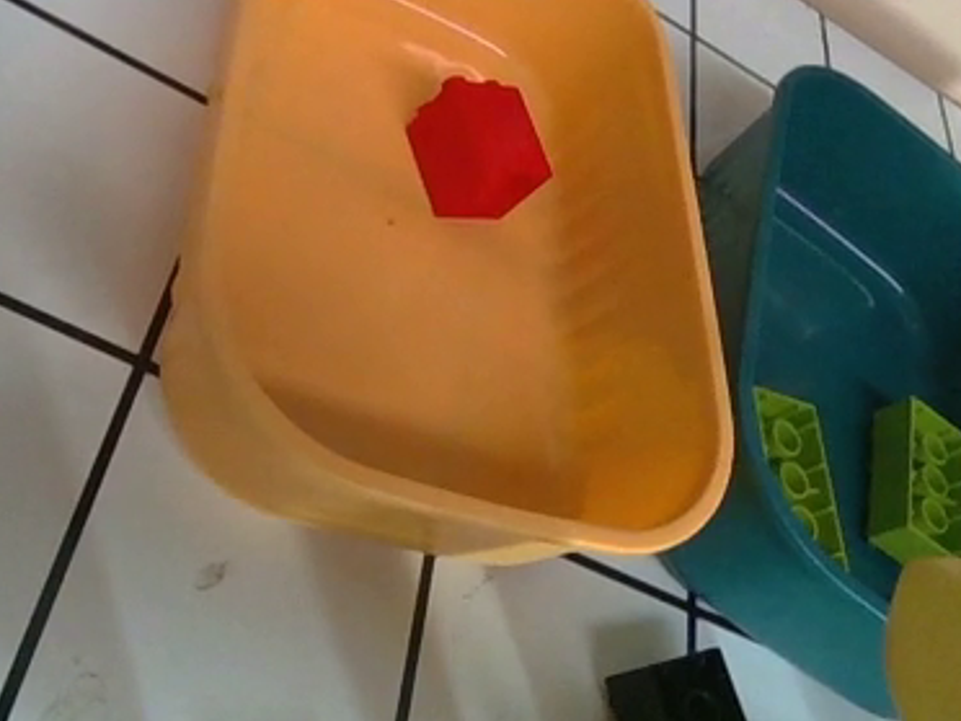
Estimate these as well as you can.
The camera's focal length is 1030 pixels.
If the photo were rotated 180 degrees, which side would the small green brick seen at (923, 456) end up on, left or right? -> Left
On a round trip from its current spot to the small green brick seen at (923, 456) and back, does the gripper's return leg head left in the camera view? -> Yes
